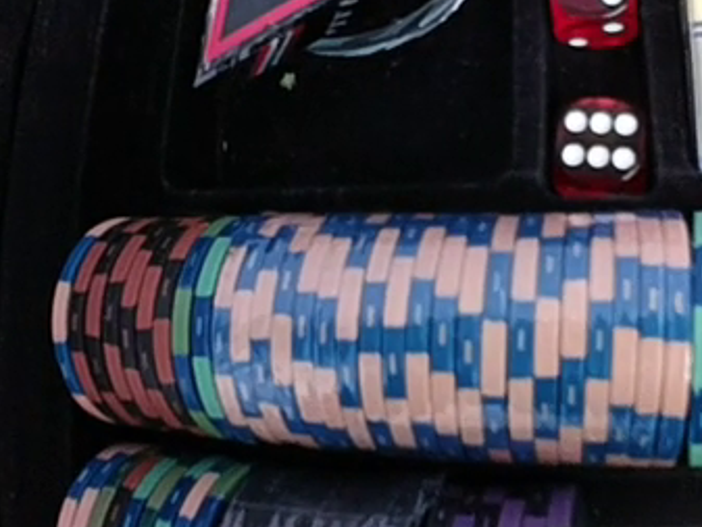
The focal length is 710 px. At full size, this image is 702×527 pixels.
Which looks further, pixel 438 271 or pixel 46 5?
pixel 46 5

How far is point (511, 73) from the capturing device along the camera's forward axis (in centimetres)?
13.0

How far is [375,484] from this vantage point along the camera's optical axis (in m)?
0.11

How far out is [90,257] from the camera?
119mm

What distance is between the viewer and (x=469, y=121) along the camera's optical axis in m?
0.13

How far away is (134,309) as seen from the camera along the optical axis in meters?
0.11

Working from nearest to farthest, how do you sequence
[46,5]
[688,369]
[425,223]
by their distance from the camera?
[688,369]
[425,223]
[46,5]

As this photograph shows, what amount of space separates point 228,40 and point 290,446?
77 millimetres

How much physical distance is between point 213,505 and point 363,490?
0.99 inches

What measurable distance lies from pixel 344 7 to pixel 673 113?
0.07 m

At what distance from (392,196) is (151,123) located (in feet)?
0.17

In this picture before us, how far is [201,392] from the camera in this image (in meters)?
0.11

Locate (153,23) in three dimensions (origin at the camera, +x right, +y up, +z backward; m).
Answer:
(-0.041, 0.048, -0.136)

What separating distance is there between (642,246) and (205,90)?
9.7cm

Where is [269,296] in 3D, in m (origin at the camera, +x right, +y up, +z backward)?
(-0.012, -0.005, -0.103)

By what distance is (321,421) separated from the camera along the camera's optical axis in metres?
0.10

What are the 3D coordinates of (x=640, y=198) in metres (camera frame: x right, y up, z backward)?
(0.046, 0.010, -0.107)

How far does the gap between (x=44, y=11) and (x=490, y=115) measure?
0.10 meters

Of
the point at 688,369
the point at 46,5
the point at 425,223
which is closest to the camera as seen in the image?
the point at 688,369

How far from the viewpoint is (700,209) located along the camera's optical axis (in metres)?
0.10

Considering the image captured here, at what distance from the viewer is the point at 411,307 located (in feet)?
0.32

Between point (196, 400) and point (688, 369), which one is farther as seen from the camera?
point (196, 400)

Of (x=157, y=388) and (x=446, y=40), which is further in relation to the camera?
(x=446, y=40)
